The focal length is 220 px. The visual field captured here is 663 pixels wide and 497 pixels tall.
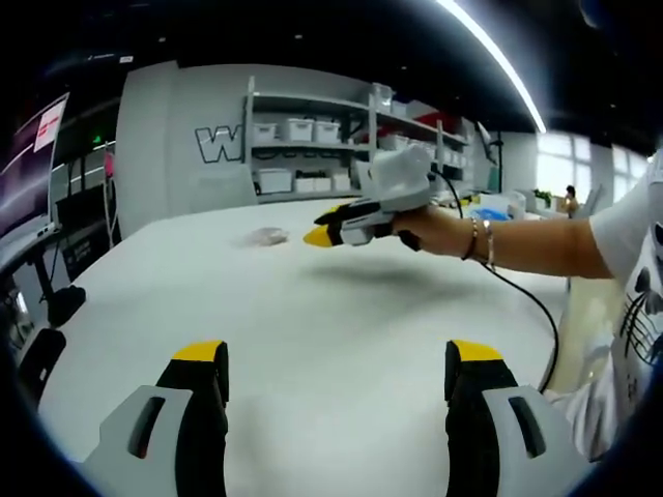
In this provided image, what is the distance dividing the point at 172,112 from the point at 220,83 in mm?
707

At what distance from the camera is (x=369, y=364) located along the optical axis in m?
0.152

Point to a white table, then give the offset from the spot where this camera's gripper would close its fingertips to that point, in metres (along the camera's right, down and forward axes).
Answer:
(342,342), offset (0.008, 0.030, 0.055)

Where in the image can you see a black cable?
(554, 329)

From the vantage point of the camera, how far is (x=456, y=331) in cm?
18.1

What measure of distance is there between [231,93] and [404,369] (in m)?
3.114

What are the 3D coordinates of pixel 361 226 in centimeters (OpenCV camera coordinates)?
(3.1, -2.8, 27.0)

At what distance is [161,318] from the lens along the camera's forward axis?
7.12 inches

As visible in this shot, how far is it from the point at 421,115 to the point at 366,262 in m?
4.406

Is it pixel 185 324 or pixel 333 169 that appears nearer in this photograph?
pixel 185 324

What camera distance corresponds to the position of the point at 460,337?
17.2 centimetres

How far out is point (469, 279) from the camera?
284mm

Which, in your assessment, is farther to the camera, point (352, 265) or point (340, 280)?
point (352, 265)

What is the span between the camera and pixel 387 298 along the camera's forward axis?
24.7 centimetres

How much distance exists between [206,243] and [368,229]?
1.242ft

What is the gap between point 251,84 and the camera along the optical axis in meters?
1.620

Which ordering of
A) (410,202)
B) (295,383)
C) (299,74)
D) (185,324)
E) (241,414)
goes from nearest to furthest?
(241,414) < (295,383) < (185,324) < (410,202) < (299,74)

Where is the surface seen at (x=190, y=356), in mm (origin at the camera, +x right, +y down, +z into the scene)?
(-69, 51, 78)

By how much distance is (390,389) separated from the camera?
128 mm
